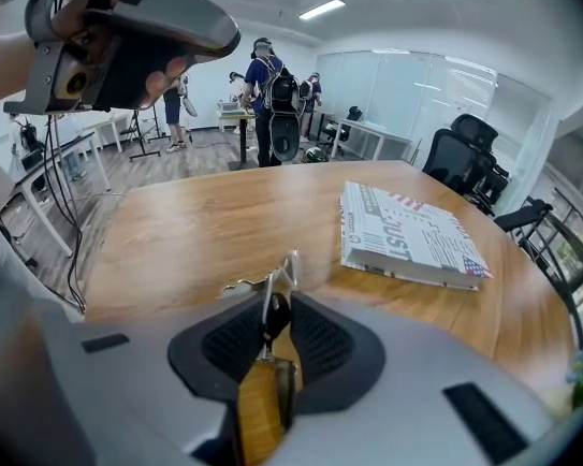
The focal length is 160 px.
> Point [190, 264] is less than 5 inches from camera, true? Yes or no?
No
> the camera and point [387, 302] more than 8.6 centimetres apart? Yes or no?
Yes
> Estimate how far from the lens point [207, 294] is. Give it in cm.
About 14 centimetres.
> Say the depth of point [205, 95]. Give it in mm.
Roughly 2746 millimetres from the viewpoint.
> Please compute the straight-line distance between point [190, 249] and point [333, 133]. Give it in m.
It comes to 3.48 metres.
